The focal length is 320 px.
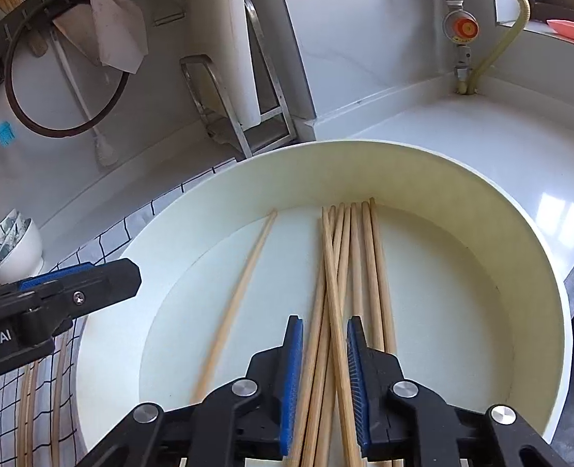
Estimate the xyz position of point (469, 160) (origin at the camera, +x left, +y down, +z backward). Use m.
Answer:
(-0.205, -0.088, -0.313)

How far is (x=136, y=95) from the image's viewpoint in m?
0.488

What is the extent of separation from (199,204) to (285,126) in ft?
0.713

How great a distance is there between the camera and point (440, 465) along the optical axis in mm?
46

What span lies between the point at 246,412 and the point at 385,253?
0.174 m

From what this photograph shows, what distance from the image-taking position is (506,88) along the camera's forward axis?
1.252 ft

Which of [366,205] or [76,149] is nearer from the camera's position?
[366,205]

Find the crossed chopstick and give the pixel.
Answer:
[340,311]

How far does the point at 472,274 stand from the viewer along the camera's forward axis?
0.603ft

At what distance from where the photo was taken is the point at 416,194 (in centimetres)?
22.8

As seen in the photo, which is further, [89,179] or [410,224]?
[89,179]

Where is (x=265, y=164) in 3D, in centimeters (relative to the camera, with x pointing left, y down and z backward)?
(1.9, -5.9, -26.7)

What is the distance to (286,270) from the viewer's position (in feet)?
0.784

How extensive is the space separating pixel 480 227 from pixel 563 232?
122mm

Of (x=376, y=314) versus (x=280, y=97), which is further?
(x=280, y=97)

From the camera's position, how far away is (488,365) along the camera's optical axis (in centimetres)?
13.9

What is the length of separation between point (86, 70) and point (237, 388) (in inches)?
22.69

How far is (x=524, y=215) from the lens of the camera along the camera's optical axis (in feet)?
0.447
